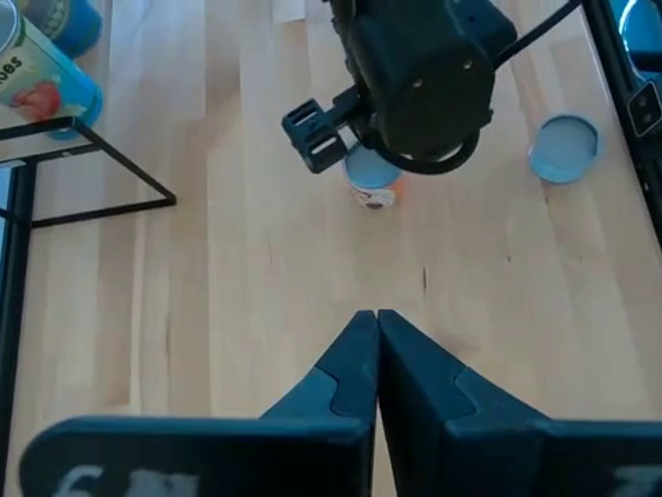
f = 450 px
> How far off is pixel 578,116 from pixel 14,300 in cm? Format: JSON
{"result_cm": 67.0}
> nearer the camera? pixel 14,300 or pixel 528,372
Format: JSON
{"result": "pixel 528,372"}
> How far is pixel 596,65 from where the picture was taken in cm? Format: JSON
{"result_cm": 50.4}
